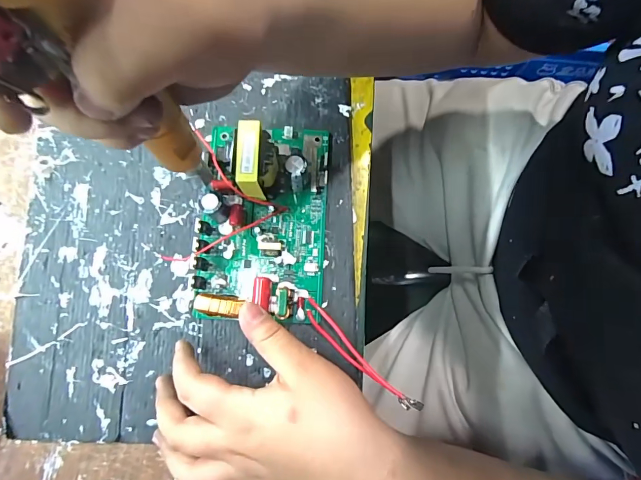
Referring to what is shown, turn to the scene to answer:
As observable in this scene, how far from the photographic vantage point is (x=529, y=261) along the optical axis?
1.084 feet

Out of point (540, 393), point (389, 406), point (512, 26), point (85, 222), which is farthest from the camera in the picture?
point (389, 406)

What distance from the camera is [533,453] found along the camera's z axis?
0.37 m

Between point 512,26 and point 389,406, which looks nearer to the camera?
point 512,26

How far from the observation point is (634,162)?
21.5 centimetres

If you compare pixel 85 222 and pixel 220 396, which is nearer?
pixel 220 396

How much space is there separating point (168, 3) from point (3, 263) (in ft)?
0.95

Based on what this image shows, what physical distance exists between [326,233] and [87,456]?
0.761ft

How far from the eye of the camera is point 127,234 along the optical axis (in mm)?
298

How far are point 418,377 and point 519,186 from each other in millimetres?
240

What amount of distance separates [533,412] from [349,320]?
0.759 feet

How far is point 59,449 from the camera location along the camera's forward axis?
270mm

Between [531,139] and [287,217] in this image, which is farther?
[531,139]

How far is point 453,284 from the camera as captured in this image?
45.9 cm

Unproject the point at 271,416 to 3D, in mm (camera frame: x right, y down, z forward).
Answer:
(-28, 102, 219)

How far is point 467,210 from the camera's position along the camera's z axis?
1.467 ft

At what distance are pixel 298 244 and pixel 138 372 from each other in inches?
5.83

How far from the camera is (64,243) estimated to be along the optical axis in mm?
297

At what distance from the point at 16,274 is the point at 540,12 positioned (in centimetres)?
40.7

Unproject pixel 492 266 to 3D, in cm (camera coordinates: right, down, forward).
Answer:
(18.3, 2.8, 40.7)

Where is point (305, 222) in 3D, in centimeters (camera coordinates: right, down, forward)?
(-1.2, -1.3, 29.5)

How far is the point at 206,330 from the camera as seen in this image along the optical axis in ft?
0.93

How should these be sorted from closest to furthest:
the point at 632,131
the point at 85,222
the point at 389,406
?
the point at 632,131 < the point at 85,222 < the point at 389,406
